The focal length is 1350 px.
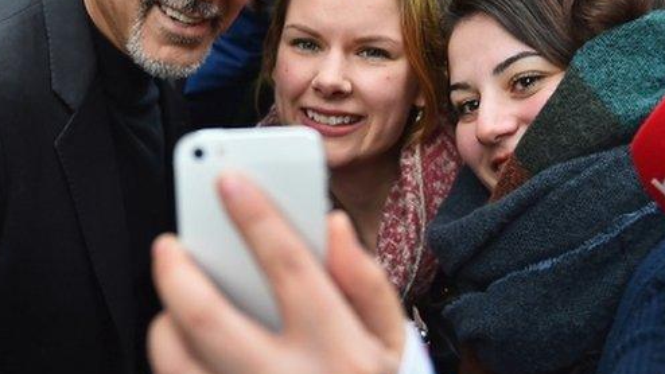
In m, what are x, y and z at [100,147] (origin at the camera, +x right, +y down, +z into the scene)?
(-0.39, -0.07, 2.29)

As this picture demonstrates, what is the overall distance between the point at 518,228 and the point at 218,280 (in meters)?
0.94

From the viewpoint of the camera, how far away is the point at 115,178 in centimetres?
231

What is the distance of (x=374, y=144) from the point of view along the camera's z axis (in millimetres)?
2588

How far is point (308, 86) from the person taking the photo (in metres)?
2.59

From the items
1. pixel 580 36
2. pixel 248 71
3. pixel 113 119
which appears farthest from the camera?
pixel 248 71

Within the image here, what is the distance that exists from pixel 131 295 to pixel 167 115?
0.44 m

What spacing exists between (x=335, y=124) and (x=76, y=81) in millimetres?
556

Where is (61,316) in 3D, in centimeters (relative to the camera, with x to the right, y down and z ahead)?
(-45, 21, 225)

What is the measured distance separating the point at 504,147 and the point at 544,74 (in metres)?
0.13

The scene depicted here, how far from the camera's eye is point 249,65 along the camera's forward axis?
320 cm

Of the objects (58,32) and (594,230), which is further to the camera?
(58,32)

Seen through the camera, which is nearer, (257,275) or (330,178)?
(257,275)

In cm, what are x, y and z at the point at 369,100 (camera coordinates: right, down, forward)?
(7, -17, 256)

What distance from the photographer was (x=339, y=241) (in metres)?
0.89

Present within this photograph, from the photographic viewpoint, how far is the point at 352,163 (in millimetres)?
2626

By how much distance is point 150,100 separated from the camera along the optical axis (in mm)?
2523

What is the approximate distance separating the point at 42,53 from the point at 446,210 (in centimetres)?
73

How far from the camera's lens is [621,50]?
185 centimetres

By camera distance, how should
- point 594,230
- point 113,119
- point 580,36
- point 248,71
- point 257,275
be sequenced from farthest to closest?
point 248,71 → point 113,119 → point 580,36 → point 594,230 → point 257,275

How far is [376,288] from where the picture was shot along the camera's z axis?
0.88 m

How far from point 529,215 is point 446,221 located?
323 mm

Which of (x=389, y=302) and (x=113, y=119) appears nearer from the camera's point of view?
(x=389, y=302)
